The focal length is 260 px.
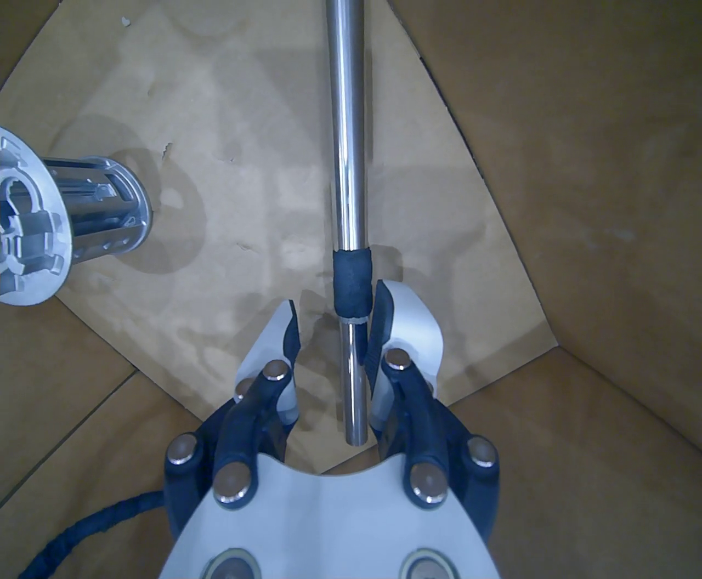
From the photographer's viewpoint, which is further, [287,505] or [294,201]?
[294,201]

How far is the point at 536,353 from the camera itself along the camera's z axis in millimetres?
157

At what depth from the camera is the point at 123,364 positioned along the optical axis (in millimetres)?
158

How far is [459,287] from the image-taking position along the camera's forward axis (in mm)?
142

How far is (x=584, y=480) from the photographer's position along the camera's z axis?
9.8 centimetres

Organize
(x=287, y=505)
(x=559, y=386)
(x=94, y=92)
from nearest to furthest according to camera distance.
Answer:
(x=287, y=505) → (x=94, y=92) → (x=559, y=386)

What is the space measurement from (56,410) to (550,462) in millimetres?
241

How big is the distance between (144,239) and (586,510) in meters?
0.22

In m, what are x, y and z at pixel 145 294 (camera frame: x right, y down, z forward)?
(-0.105, 0.003, 0.136)

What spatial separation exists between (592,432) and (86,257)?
0.21 metres

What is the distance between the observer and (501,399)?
0.15 metres

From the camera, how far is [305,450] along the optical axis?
0.18m

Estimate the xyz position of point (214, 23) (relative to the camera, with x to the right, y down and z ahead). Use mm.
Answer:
(-52, -106, 96)

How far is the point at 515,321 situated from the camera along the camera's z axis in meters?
0.15

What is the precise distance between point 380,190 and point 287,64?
0.07 m

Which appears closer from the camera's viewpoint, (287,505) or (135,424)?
(287,505)

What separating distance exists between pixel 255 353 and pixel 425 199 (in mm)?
102

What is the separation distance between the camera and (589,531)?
0.09m

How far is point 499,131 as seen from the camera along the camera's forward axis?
0.307 feet

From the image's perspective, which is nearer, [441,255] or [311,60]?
[311,60]

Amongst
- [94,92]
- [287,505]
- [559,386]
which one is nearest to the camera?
[287,505]

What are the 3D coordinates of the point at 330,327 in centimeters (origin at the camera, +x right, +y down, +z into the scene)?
(-0.8, 2.2, 14.7)

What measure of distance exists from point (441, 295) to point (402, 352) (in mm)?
68
